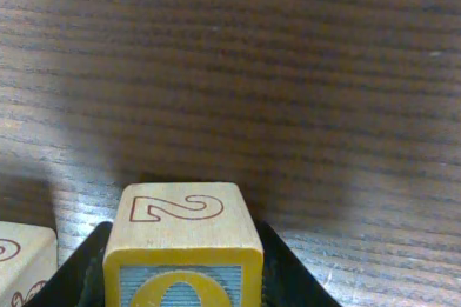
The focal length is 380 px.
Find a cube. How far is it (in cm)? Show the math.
Position in the image: (185, 253)
Edge pixels: (106, 252), (262, 252)
Size in the image = 262 - 106 = 156 px
Physical size: about 2.9 cm
Distance = focal length * physical size / size in the image = 380 * 2.9 / 156 = 7.1 cm
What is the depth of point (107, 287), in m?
0.071
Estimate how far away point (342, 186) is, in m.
0.094
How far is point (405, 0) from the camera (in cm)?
8.3
